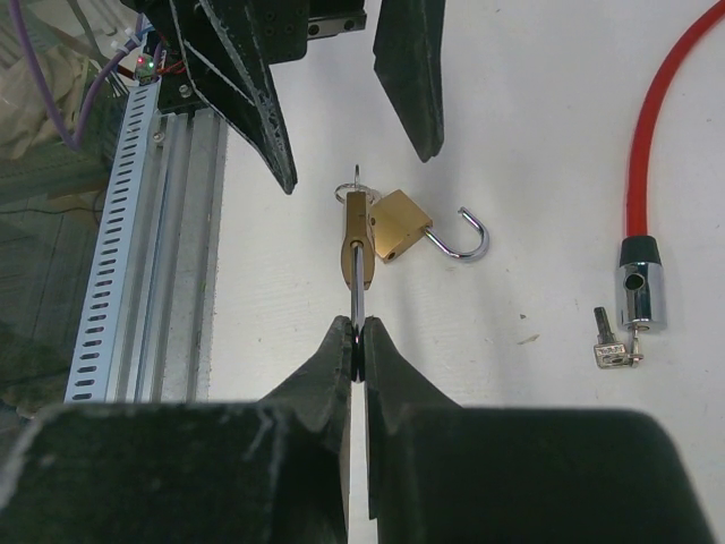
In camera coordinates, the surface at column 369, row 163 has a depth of 14.8 inches.
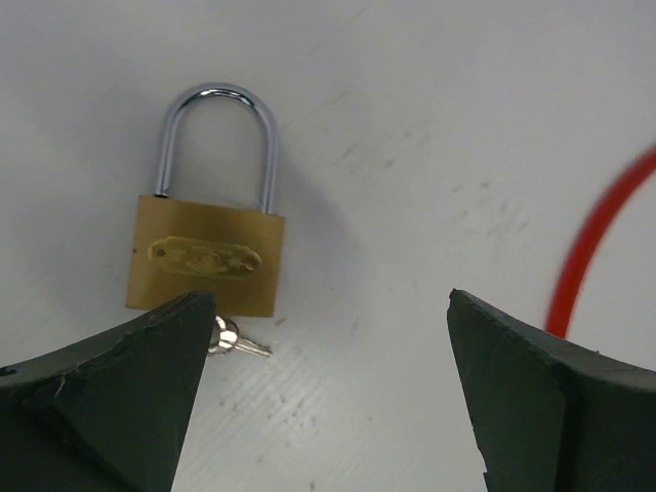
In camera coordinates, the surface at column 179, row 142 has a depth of 7.6 inches.
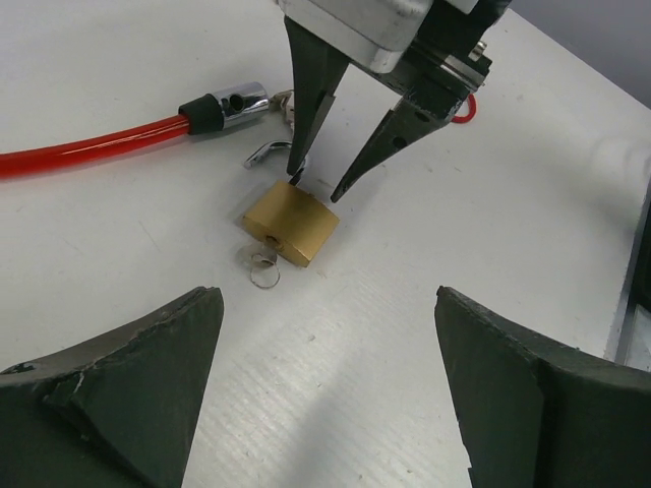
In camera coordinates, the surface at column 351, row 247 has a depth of 10.4 inches.
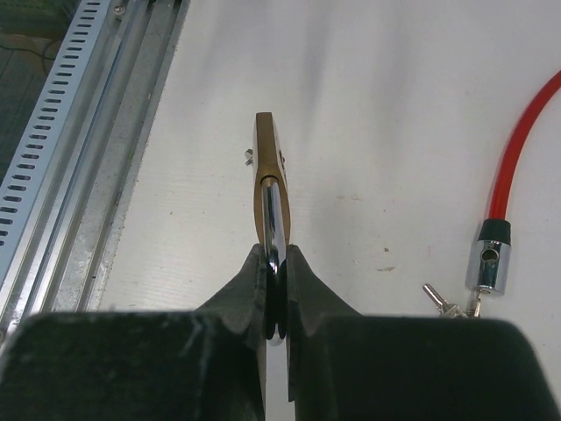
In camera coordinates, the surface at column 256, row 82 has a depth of 13.6 inches.
